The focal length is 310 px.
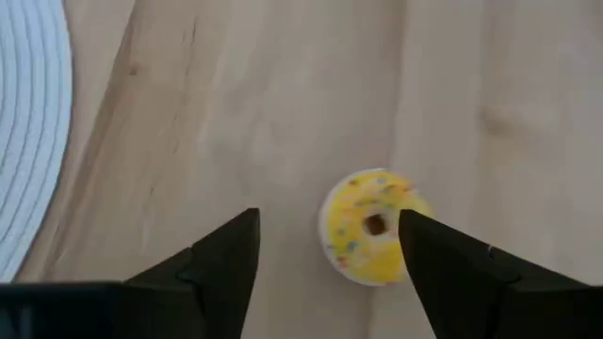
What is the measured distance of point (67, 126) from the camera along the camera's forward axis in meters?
0.134

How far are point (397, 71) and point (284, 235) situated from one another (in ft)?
0.357

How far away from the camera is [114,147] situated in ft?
0.452

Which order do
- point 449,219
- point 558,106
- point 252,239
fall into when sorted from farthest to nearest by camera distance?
point 558,106 > point 449,219 > point 252,239

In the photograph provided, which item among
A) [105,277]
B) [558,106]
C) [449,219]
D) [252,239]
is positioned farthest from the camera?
[558,106]

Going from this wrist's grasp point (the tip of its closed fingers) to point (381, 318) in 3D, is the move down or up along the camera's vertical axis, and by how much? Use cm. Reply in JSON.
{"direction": "down", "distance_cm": 4.9}

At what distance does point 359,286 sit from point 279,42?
129mm

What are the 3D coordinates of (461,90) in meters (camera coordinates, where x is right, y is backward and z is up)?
(0.090, -0.173, 0.047)

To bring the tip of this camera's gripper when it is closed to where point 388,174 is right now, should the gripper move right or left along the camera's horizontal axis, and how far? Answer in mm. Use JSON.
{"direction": "right", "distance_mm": 28}

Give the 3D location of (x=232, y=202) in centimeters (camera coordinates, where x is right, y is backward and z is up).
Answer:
(-3.3, -14.1, -1.4)

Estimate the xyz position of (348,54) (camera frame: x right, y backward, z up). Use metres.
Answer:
(0.024, -0.166, 0.065)

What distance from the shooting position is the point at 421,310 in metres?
0.145

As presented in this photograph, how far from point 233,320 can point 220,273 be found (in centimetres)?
1.8

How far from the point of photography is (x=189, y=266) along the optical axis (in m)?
0.066

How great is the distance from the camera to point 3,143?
0.420 feet

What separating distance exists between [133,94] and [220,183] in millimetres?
59

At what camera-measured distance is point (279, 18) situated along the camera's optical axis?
0.538 feet

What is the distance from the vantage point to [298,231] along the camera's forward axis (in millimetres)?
143

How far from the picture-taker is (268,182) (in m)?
0.146

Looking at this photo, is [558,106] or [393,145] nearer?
[393,145]

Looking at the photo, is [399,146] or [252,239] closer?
[252,239]

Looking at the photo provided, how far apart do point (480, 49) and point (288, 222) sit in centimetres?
15.3

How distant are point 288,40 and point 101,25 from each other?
92 mm

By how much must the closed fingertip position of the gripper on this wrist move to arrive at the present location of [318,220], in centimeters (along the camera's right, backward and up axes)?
(-0.3, -3.6, -0.4)

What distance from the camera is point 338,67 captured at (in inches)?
6.44

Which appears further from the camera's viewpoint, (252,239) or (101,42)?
(101,42)

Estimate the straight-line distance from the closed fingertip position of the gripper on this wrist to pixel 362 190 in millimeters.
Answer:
32
